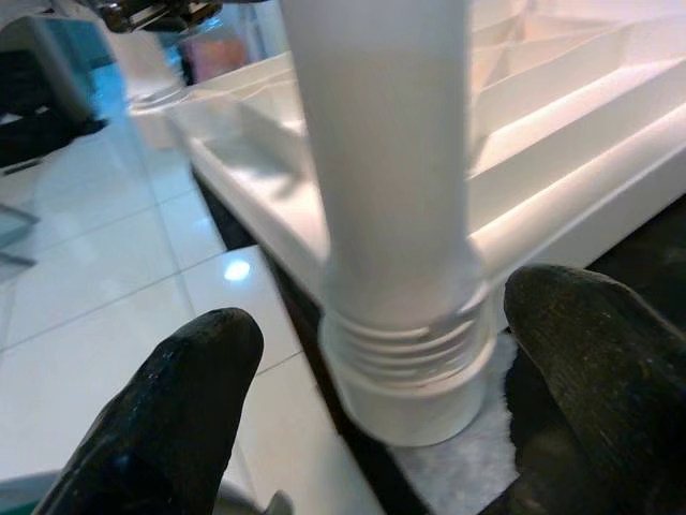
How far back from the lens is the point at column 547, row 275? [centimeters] 9.0 cm.
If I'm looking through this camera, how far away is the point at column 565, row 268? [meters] 0.090 m.
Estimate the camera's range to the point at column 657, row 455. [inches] 2.4 in.
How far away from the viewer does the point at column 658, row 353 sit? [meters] 0.063 m.
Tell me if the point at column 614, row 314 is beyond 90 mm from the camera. No.
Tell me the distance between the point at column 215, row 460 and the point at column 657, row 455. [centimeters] 6.9 cm.
